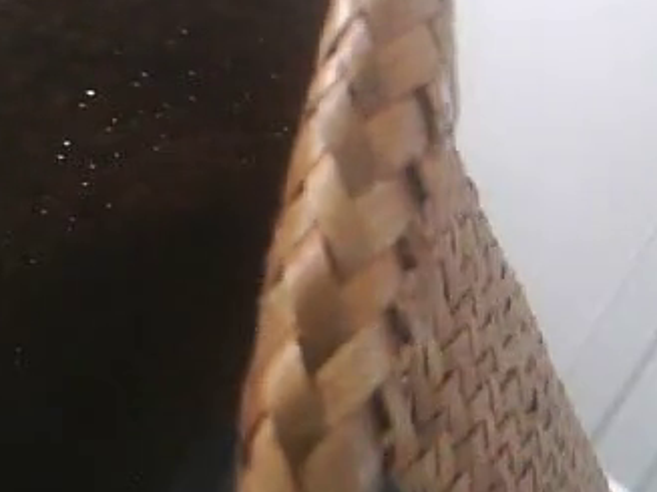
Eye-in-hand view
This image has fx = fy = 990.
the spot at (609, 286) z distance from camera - 0.864 m.
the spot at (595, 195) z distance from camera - 0.855 m.
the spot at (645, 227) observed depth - 0.831 m.
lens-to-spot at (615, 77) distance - 0.817 m.
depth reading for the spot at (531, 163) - 0.893 m.
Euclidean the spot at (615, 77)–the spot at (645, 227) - 0.126 m.
